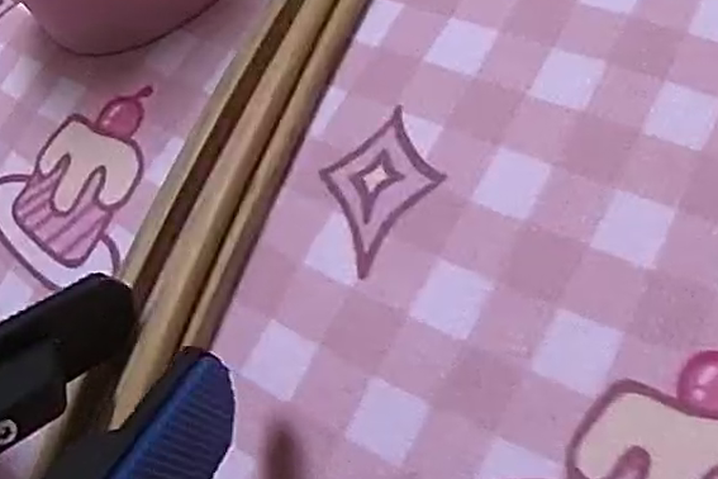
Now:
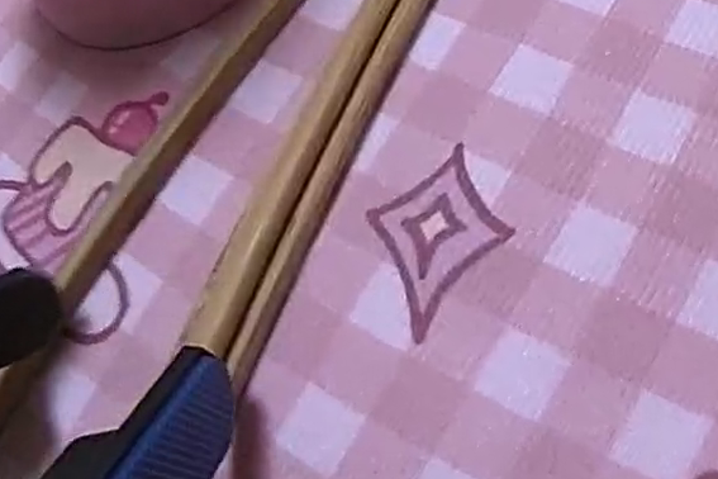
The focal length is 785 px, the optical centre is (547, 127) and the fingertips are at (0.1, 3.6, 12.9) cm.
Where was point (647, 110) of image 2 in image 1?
[563, 64]
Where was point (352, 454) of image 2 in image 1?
[306, 379]
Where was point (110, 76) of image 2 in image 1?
[103, 77]
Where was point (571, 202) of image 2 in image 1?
[494, 148]
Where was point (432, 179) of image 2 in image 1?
[374, 138]
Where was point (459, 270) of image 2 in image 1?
[397, 213]
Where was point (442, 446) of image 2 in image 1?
[383, 368]
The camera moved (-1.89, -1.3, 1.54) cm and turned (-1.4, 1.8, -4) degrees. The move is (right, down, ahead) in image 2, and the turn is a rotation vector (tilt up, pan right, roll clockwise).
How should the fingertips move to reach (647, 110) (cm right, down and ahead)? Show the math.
Same point in image 1: (563, 64)
Lens distortion: small
With the camera's turn undone = (563, 64) rotated by (1.4, -1.8, 4) degrees = (543, 45)
Disparity in x = 543 − 647 = -104 px
Pixels from centre = 543 − 547 = -4 px
Depth = (focal length × move right − pixels from centre × move ahead) / disparity = (785 × (-1.89) − (-4) × 1.54) / (-104) = (-1483.65 − (-6.16)) / (-104) = -1477.49 / (-104) = 14.2 cm
Right of the camera = (x − centre x) × depth / focal length = (647 − 547) × 14.2 / 785 = 1.8 cm
Down from the camera = (y − centre y) × depth / focal length = (110 − 127) × 14.2 / 785 = -0.3 cm
Offset = (right, down, depth) − fingertips = (1.8, -0.3, 14.2) − (0.1, 3.6, 12.9) = (1.7, -3.9, 1.3) cm
Between the fingers? no
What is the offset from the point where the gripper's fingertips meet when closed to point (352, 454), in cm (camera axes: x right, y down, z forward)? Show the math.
Same point in image 1: (306, 379)
Lens distortion: significant, but it mostly cancels in the depth
With the camera's turn undone = (306, 379) rotated by (1.4, -1.8, 4) degrees = (264, 342)
Disparity in y = 342 − 454 = -112 px
Pixels from centre = 342 − 127 = 215 px
Depth = (focal length × move down − pixels from centre × move ahead) / disparity = (785 × (-1.3) − 215 × 1.54) / (-112) = (-1020.5 − 331.1) / (-112) = -1351.6 / (-112) = 12.1 cm
Right of the camera ≈ -3.3 cm
Down from the camera ≈ 5.5 cm
Offset = (right, down, depth) − fingertips = (-3.3, 5.5, 12.1) − (0.1, 3.6, 12.9) = (-3.4, 1.9, -0.8) cm
Between the fingers? maybe
